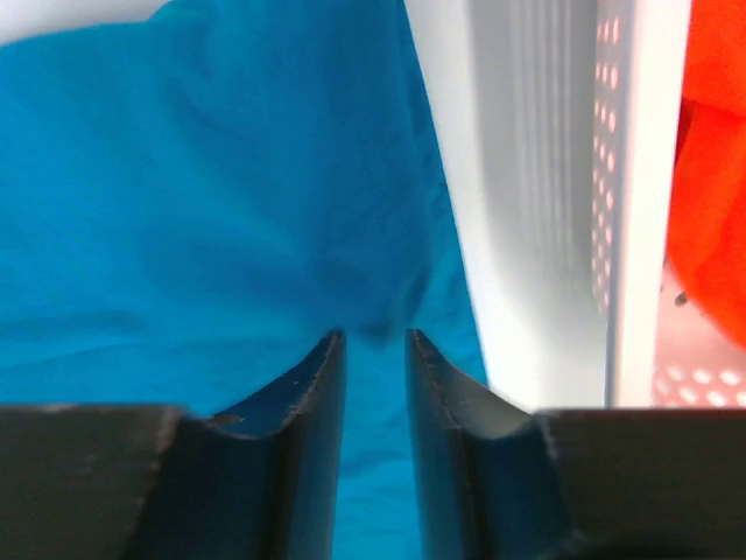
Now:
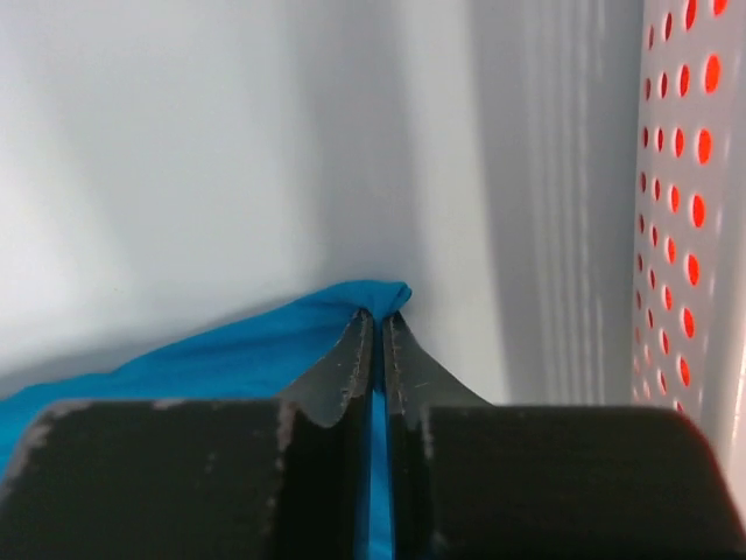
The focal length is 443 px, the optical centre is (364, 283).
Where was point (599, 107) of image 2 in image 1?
out of view
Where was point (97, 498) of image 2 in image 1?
on the gripper
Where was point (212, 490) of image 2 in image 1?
on the gripper
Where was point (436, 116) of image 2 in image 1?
out of view
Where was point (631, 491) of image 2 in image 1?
on the gripper
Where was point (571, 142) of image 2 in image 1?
out of view
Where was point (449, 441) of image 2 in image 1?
on the gripper
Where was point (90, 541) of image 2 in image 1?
on the gripper
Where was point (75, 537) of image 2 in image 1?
on the gripper
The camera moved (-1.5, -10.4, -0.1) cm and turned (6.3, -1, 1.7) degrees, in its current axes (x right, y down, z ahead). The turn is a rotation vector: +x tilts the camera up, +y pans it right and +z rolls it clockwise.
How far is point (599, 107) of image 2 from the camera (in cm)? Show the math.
Same point in image 1: out of view, so can't triangulate
Estimated depth ≈ 12.0 cm
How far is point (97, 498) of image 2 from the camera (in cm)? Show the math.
Same point in image 1: it moves with the camera, so can't triangulate
Estimated depth ≈ 3.2 cm
